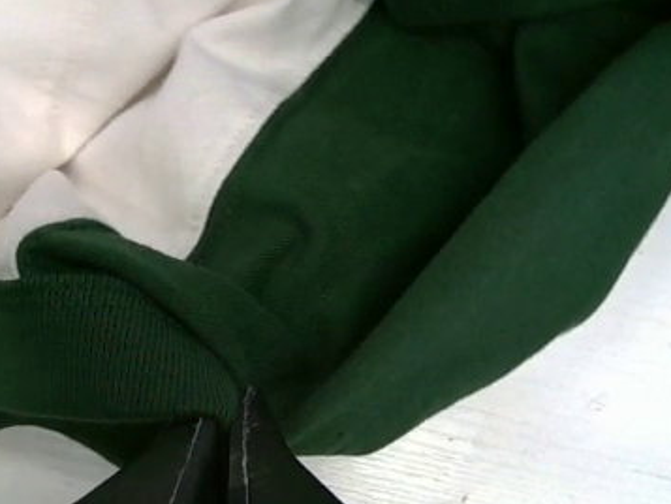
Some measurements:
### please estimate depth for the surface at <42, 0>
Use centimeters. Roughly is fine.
18 centimeters

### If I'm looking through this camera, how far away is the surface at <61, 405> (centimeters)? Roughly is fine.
14 centimeters

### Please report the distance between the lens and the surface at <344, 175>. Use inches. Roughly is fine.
8 inches

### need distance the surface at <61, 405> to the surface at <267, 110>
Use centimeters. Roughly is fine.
10 centimeters

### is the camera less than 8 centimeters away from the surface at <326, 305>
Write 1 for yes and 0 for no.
0

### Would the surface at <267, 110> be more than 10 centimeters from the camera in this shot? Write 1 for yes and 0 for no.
1

